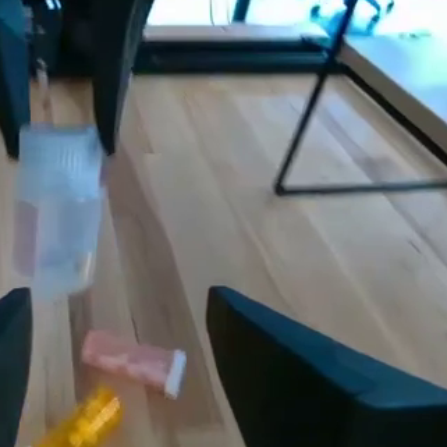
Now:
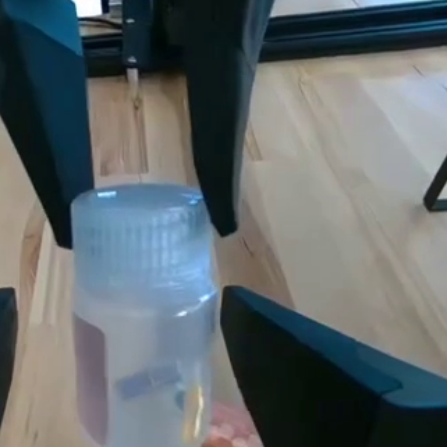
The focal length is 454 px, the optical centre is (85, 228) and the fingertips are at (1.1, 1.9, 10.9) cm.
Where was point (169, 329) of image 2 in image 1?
[74, 208]
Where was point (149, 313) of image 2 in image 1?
[63, 197]
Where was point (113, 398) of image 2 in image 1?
[39, 249]
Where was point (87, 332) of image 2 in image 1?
[25, 208]
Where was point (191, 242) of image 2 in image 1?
[89, 157]
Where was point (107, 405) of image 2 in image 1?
[35, 252]
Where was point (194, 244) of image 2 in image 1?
[91, 158]
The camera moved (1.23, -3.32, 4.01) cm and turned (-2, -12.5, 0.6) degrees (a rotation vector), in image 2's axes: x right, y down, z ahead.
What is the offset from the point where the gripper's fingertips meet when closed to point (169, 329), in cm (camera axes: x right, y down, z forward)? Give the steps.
Same point in image 1: (74, 208)
Lens distortion: small
With the camera's turn undone = (74, 208) rotated by (2, 12.5, -0.6) degrees = (174, 191)
Parallax in y = 191 - 329 = -138 px
Pixels from centre = 191 - 228 = -37 px
Depth = (focal length * move down - pixels from centre * move ahead) / parallax = (454 * (-3.32) - (-37) * 4.01) / (-138) = (-1507.28 - (-148.37)) / (-138) = -1358.91 / (-138) = 9.8 cm
Right of the camera = (x - centre x) * depth / focal length = (169 - 85) * 9.8 / 454 = 1.8 cm
Down from the camera = (y - centre y) * depth / focal length = (329 - 228) * 9.8 / 454 = 2.2 cm
From the fingertips = (right, down, depth) - fingertips = (1.8, 2.2, 9.8) - (1.1, 1.9, 10.9) = (0.7, 0.3, -1.1) cm
Is that point where the fingertips would close? yes
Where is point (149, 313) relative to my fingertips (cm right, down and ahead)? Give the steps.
Same point in image 1: (63, 197)
Lens distortion: small
With the camera's turn undone = (63, 197) rotated by (2, 12.5, -0.6) degrees = (162, 180)
Parallax in y = 180 - 313 = -133 px
Pixels from centre = 180 - 228 = -48 px
Depth = (focal length * move down - pixels from centre * move ahead) / parallax = (454 * (-3.32) - (-48) * 4.01) / (-133) = (-1507.28 - (-192.48)) / (-133) = -1314.8 / (-133) = 9.9 cm
Right of the camera = (x - centre x) * depth / focal length = (149 - 85) * 9.9 / 454 = 1.4 cm
Down from the camera = (y - centre y) * depth / focal length = (313 - 228) * 9.9 / 454 = 1.9 cm
From the fingertips = (right, down, depth) - fingertips = (1.4, 1.9, 9.9) - (1.1, 1.9, 10.9) = (0.3, 0.0, -1.0) cm
Is that point where the fingertips would close? yes
